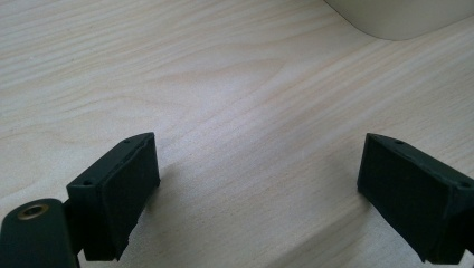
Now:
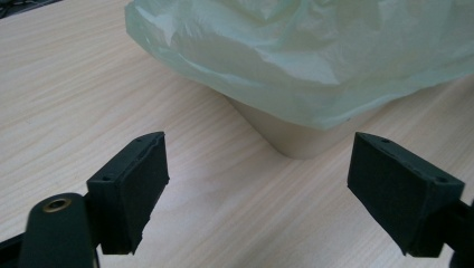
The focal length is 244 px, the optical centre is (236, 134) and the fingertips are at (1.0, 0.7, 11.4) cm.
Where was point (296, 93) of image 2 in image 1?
out of view
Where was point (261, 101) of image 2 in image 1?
out of view
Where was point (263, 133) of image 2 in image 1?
[335, 7]
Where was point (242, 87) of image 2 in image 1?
out of view
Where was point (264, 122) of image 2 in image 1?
out of view
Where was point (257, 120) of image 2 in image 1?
out of view
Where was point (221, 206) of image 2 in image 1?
[276, 75]
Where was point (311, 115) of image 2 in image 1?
out of view
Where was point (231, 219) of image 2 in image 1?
[288, 91]
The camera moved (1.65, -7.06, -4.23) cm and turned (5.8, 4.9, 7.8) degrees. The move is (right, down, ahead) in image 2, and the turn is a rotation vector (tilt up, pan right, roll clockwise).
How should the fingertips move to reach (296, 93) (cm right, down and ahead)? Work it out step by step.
In image 1: out of view, so can't triangulate
Depth by eye ≈ 13.3 cm
Right of the camera = (x − centre x) × depth / focal length = (296 − 236) × 13.3 / 244 = 3.3 cm
Down from the camera = (y − centre y) × depth / focal length = (93 − 134) × 13.3 / 244 = -2.2 cm
Offset = (right, down, depth) − fingertips = (3.3, -2.2, 13.3) − (1.0, 0.7, 11.4) = (2.3, -2.9, 1.9) cm
Between the fingers? no
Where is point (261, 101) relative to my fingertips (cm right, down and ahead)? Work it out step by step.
In image 1: out of view, so can't triangulate
Depth by eye ≈ 14.1 cm
Right of the camera = (x − centre x) × depth / focal length = (261 − 236) × 14.1 / 244 = 1.4 cm
Down from the camera = (y − centre y) × depth / focal length = (101 − 134) × 14.1 / 244 = -1.9 cm
Offset = (right, down, depth) − fingertips = (1.4, -1.9, 14.1) − (1.0, 0.7, 11.4) = (0.4, -2.6, 2.7) cm
Between the fingers? no
